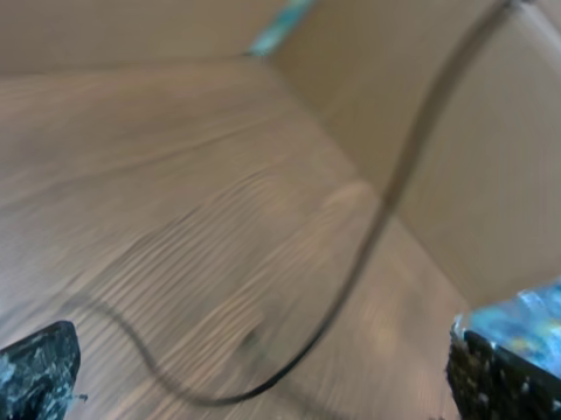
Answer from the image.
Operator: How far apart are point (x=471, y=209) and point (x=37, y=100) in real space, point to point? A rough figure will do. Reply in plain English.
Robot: The segment joining point (x=471, y=209) and point (x=37, y=100) has a length of 841 mm.
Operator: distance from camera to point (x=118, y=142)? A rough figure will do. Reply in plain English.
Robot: In this image, the depth of point (x=118, y=142) is roughly 496 mm.
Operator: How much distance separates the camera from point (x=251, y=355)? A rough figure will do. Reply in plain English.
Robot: In camera coordinates, point (x=251, y=355) has a depth of 453 mm.
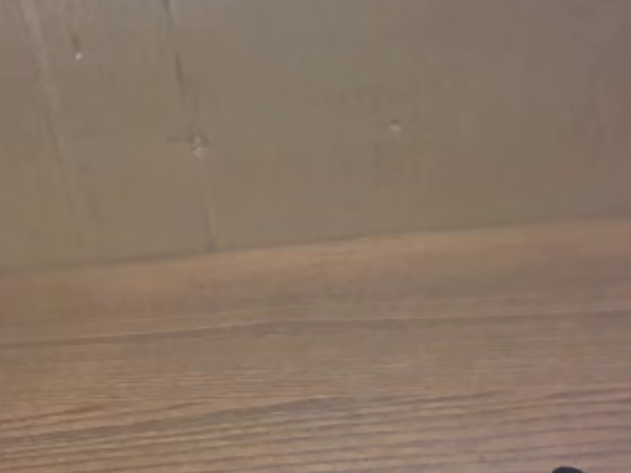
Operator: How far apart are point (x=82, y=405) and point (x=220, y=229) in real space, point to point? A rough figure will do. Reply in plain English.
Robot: The segment joining point (x=82, y=405) and point (x=220, y=229) has a length of 266 mm.
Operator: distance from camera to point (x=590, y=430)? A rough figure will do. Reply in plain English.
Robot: In this image, the depth of point (x=590, y=430) is roughly 357 mm.
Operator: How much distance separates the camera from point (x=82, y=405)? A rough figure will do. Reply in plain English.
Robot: In camera coordinates, point (x=82, y=405) has a depth of 425 mm.
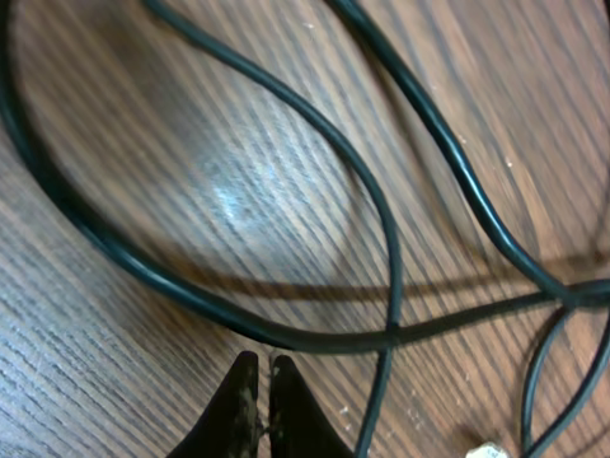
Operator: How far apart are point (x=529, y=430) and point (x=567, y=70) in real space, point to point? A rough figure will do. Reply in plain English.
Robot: The segment joining point (x=529, y=430) and point (x=567, y=70) has a length of 130 mm.
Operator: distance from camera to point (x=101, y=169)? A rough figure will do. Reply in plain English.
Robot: In this image, the depth of point (x=101, y=169) is roughly 98 mm.
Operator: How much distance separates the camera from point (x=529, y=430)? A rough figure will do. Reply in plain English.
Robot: In camera coordinates, point (x=529, y=430) has a depth of 164 mm.
